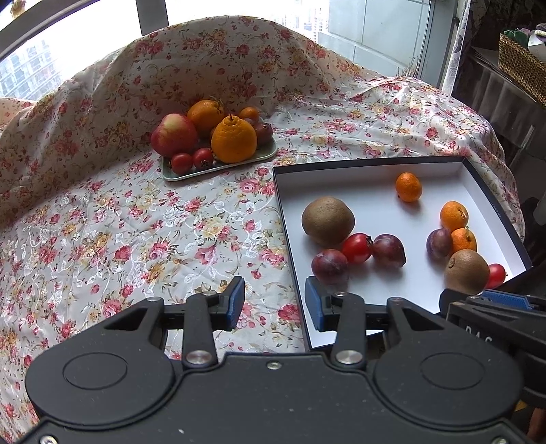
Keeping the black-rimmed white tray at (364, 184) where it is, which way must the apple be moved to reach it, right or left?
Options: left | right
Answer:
right
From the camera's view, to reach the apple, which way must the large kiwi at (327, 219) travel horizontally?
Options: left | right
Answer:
left
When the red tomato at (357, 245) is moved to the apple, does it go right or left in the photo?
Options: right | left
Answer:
left
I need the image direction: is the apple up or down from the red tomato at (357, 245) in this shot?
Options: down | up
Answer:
up
